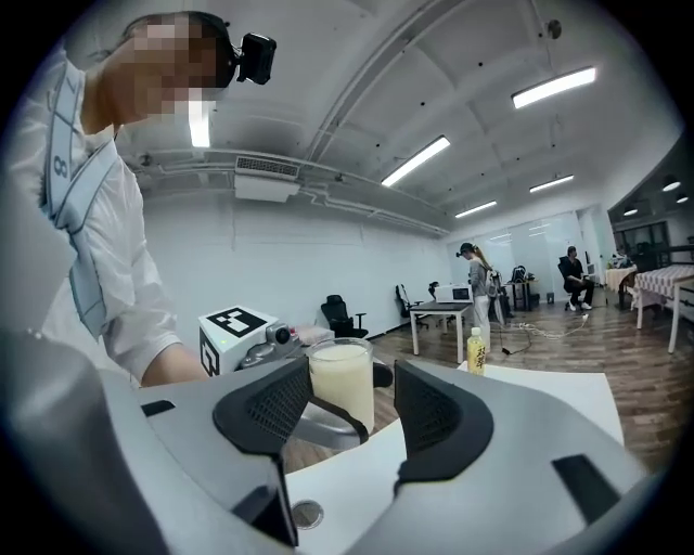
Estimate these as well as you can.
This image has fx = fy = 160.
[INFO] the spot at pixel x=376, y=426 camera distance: 112 centimeters.
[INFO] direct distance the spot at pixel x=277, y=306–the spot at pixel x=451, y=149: 459 centimeters.
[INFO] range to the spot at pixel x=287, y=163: 213 centimeters.
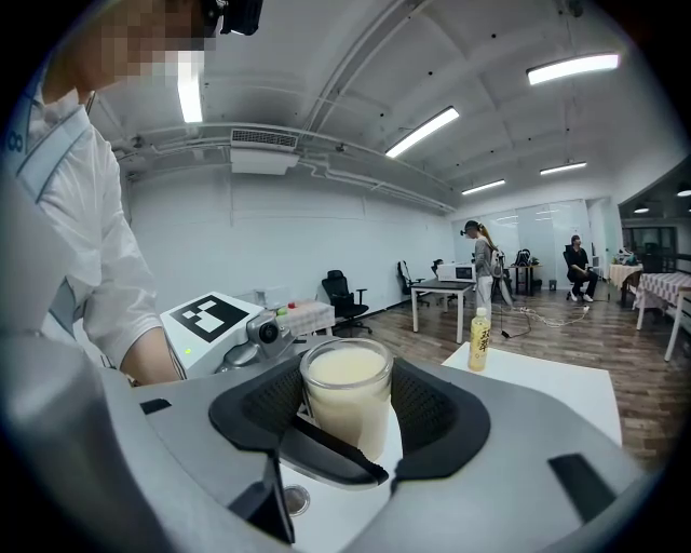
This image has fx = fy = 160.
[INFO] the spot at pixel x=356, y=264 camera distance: 336 centimeters.
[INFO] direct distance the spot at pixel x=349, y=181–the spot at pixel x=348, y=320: 265 centimeters.
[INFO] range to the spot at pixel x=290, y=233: 270 centimeters.
